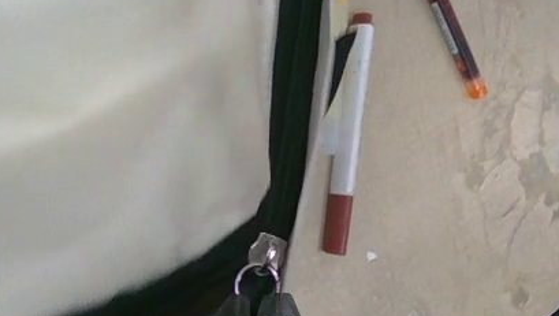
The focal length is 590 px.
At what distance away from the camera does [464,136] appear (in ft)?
1.095

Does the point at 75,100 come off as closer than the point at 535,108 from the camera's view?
Yes

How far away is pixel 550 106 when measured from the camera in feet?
1.178

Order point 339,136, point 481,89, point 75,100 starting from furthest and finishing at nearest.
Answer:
1. point 481,89
2. point 339,136
3. point 75,100

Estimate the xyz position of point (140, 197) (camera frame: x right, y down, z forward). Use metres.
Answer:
(-0.060, 0.017, 0.253)

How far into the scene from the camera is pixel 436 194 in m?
0.325

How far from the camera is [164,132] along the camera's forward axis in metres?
0.257

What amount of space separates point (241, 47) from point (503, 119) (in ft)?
0.569

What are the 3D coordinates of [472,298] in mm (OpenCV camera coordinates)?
(112, 82, 332)

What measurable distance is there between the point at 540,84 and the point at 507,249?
0.103 metres

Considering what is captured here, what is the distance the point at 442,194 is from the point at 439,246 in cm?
2.9

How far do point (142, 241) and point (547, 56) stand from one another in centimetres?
26.5

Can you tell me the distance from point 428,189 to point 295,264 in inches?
3.49

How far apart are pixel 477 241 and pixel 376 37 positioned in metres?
0.130

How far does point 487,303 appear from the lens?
0.336 m

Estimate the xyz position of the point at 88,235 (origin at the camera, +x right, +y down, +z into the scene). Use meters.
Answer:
(-0.080, 0.033, 0.246)

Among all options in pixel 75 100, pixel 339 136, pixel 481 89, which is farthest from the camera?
pixel 481 89

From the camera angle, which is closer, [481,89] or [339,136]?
[339,136]

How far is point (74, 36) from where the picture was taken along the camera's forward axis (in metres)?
0.245

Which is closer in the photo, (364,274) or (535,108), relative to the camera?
(364,274)

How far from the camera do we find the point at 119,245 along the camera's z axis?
0.250 metres

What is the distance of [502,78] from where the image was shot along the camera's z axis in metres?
0.345

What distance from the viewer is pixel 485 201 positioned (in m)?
0.338
